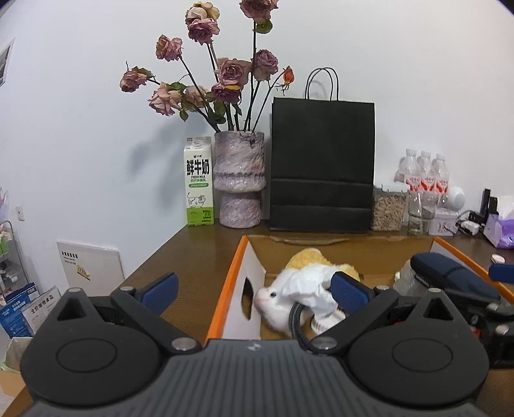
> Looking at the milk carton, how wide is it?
roughly 0.070 m
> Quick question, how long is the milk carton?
roughly 0.231 m
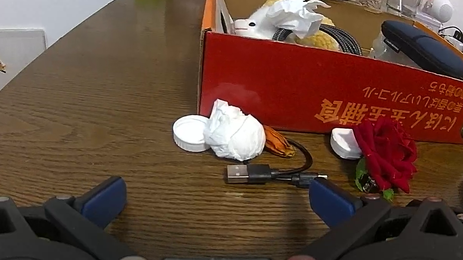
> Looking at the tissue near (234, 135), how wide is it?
roughly 0.040 m
